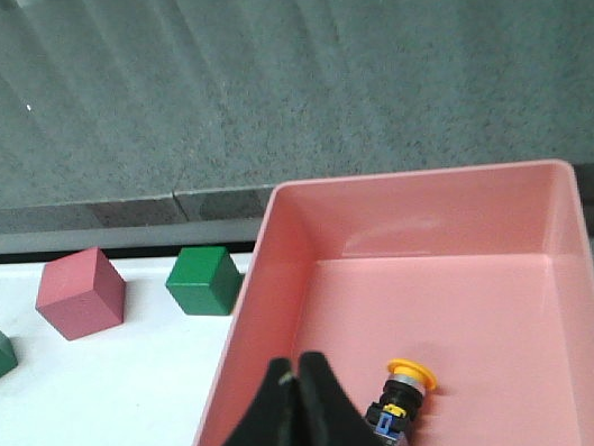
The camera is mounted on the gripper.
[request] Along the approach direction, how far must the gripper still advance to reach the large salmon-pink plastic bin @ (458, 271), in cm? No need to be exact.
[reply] 36 centimetres.
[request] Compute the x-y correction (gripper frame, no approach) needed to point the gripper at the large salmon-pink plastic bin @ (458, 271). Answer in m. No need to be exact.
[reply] Right by 0.14 metres, down by 0.12 metres.
